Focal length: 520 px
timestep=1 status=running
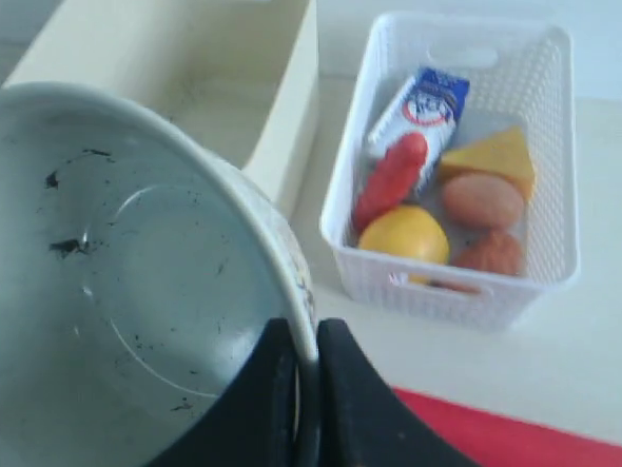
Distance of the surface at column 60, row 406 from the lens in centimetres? roughly 15.5 centimetres
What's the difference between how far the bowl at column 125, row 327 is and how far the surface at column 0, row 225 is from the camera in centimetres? roughly 2.2 centimetres
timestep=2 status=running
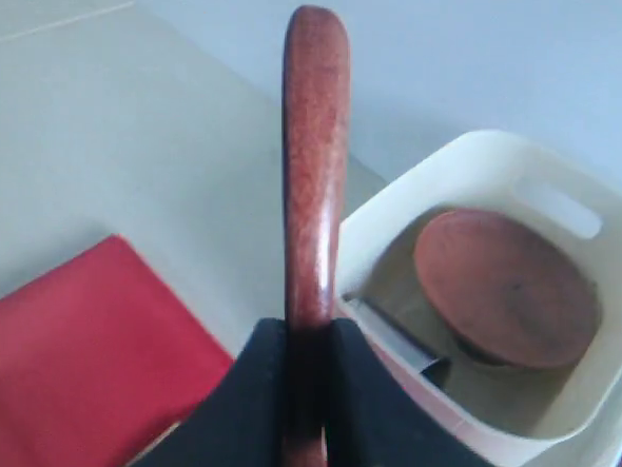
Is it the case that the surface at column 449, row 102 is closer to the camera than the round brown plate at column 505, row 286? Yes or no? no
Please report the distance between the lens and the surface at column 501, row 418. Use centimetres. roughly 41.1 centimetres
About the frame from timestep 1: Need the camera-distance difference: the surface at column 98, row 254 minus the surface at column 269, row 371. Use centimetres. roughly 7.0 centimetres
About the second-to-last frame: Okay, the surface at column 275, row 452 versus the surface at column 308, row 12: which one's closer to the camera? the surface at column 275, row 452
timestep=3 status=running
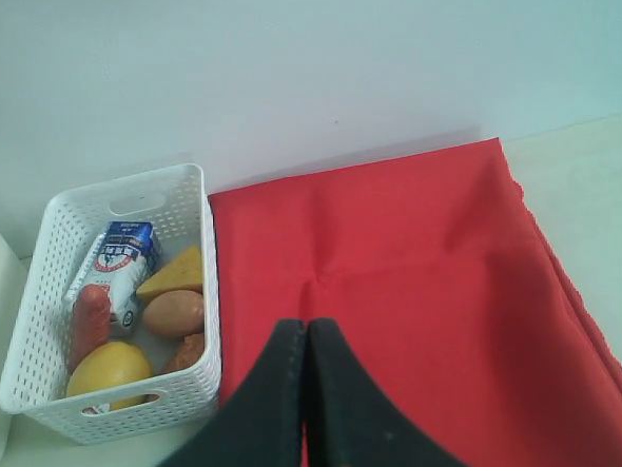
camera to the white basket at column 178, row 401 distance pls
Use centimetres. roughly 37.7 centimetres
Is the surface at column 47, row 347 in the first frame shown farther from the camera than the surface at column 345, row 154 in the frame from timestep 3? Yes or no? no
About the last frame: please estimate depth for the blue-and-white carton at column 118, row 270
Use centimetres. roughly 45.9 centimetres
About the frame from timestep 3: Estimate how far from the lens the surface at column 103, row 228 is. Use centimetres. roughly 51.2 centimetres
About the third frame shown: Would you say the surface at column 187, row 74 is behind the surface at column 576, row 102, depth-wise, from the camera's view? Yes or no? no
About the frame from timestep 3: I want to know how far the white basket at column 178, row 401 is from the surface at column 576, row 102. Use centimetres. roughly 48.1 centimetres
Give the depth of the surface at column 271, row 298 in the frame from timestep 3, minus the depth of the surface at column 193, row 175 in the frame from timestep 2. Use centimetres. -10.6 centimetres
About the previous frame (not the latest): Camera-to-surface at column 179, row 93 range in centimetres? roughly 65.4 centimetres
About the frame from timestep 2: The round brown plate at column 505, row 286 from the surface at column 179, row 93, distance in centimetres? roughly 45.2 centimetres
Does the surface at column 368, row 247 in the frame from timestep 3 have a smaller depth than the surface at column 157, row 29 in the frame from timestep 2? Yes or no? yes
